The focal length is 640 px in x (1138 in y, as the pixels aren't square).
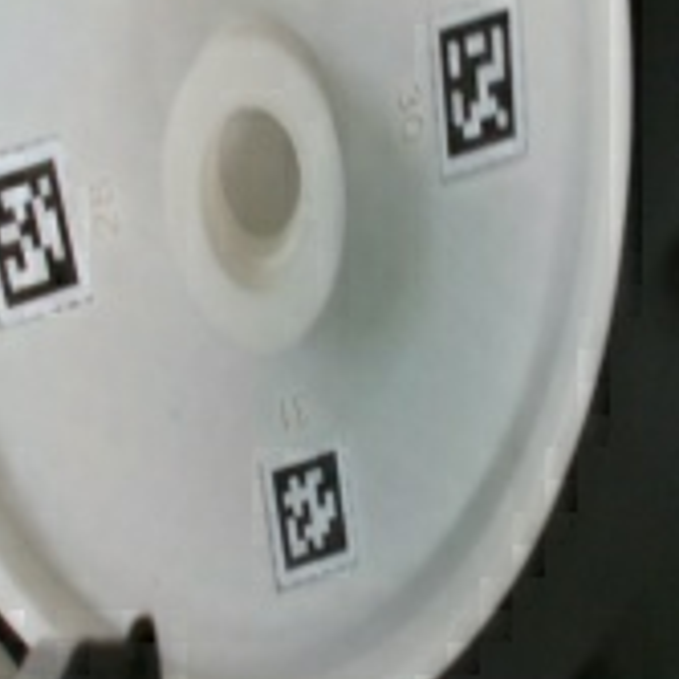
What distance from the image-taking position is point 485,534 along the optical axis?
0.678 ft

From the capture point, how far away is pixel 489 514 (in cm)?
20.7

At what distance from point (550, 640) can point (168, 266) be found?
0.477 feet

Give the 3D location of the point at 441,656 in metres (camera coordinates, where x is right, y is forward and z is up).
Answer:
(0.032, 0.200, -0.056)

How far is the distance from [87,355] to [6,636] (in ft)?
0.20

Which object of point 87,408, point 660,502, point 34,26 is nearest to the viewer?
point 34,26

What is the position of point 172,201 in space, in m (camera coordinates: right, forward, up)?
(-0.039, 0.155, 0.018)

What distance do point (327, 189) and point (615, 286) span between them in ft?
0.33

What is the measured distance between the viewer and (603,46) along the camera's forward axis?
0.17m

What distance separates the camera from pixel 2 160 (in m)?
0.18

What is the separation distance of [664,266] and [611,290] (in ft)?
0.10

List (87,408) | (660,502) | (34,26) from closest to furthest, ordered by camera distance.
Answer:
(34,26) → (87,408) → (660,502)

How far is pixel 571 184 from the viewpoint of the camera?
18.8 centimetres

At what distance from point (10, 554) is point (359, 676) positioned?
0.10 metres

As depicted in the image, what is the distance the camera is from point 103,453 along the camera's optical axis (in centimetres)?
19.5

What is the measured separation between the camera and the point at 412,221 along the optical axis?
0.618 feet

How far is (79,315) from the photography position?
187 mm

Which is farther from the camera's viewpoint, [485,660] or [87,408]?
[485,660]

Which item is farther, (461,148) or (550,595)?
(550,595)

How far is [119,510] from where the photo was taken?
0.654ft

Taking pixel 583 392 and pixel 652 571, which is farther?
pixel 652 571

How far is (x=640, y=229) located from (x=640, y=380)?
0.03m

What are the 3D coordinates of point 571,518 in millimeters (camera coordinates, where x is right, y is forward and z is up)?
(78, 212, -34)
